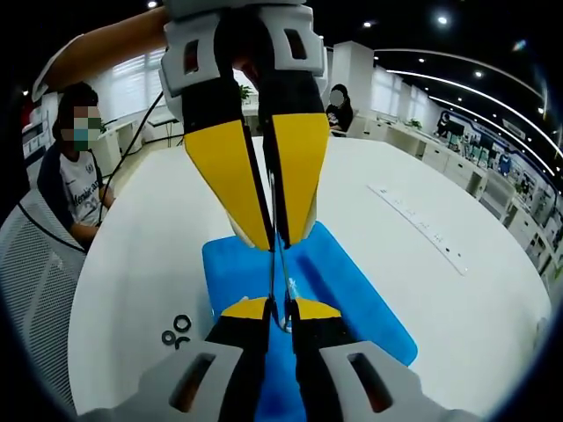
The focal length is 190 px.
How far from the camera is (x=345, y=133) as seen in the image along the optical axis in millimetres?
1997

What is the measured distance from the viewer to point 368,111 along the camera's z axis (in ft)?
12.138

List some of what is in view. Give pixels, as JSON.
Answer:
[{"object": "thin metal tweezers", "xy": [274, 265]}]

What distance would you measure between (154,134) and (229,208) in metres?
4.798

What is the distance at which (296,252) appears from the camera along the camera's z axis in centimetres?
20.9

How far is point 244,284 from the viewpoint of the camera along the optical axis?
180 mm

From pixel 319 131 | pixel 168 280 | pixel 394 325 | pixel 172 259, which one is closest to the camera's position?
pixel 319 131

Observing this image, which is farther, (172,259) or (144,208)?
(144,208)

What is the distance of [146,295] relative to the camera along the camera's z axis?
14.9 cm

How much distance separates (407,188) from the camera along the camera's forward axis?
415 mm

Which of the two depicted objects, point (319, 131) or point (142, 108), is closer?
point (319, 131)

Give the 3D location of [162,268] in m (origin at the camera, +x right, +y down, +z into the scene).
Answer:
(-0.145, 0.064, 0.182)

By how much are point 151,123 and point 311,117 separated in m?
0.773

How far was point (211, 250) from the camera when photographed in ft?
0.507

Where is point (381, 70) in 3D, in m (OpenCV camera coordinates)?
(2.553, -3.783, 3.254)

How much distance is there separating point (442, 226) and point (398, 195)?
0.128 meters

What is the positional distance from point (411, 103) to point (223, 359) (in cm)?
664.6

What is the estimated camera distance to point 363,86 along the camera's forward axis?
326.1cm
